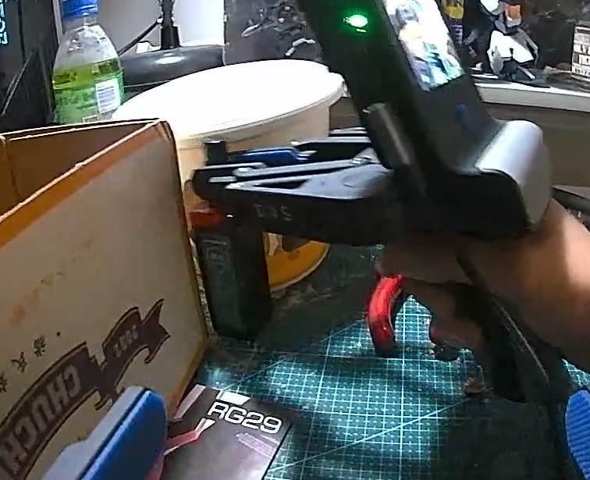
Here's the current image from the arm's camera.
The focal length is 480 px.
(1) Along the viewing direction, how far away is pixel column 202, row 42? Roughly is fine.
Solution: 52 centimetres.
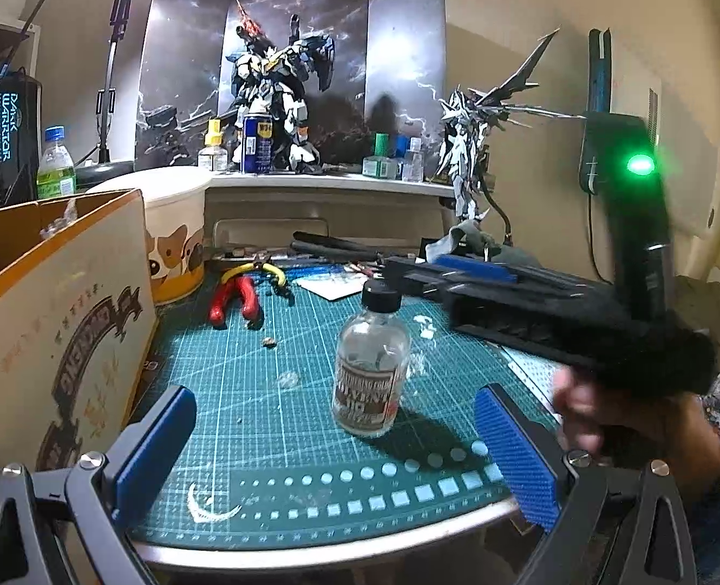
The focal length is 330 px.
(2) Along the viewing direction, how far away is pixel column 368, row 330? Roughly is fine.
Solution: 21 centimetres.
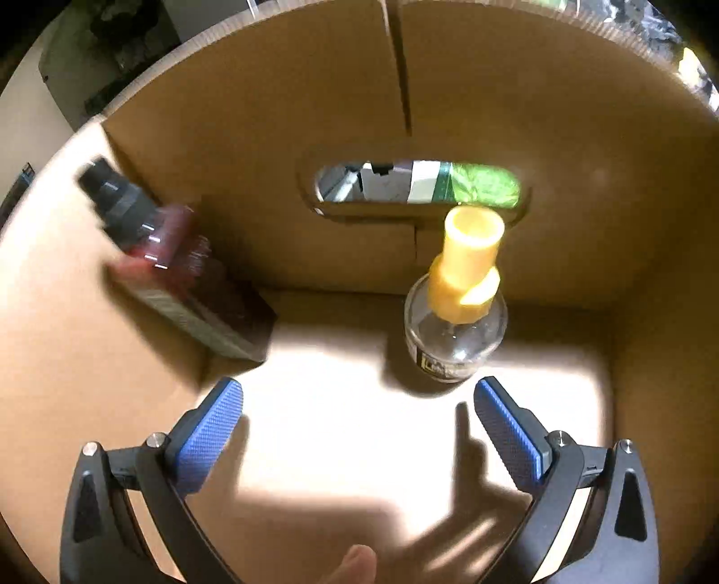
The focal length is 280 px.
(3) Along the viewing direction, how far away is pixel column 523, row 282? Roughly is fine.
Solution: 13 centimetres.
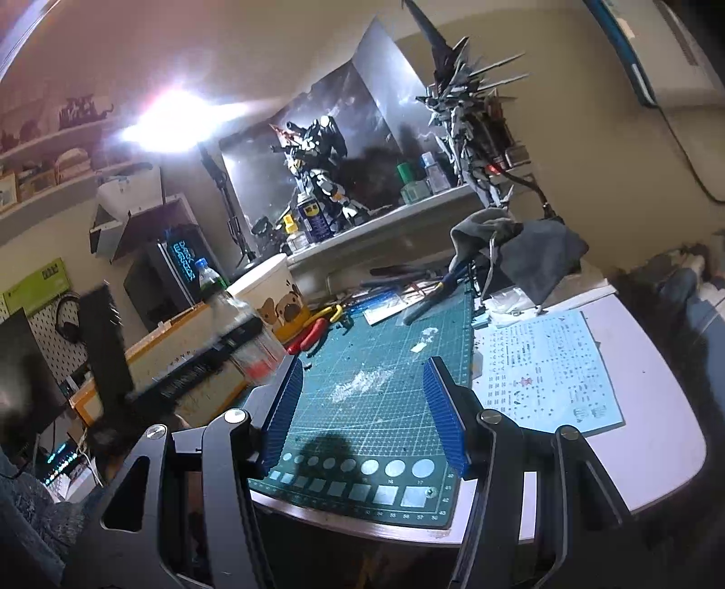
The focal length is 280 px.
(4) Along the viewing direction, how far away is pixel column 356, row 359? Roughly is fine.
Solution: 37 centimetres.
